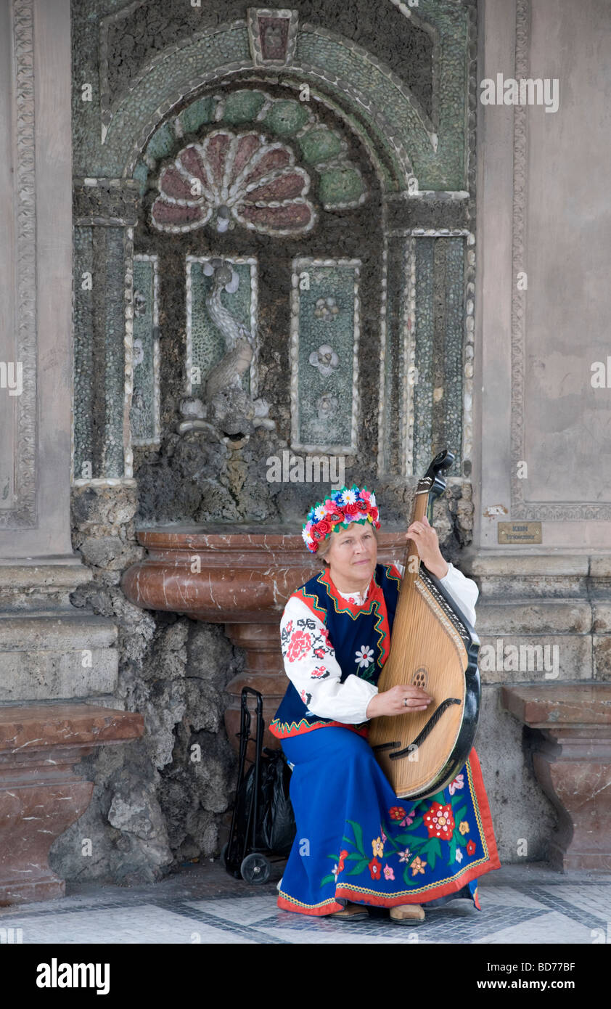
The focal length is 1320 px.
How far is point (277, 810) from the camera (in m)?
4.598
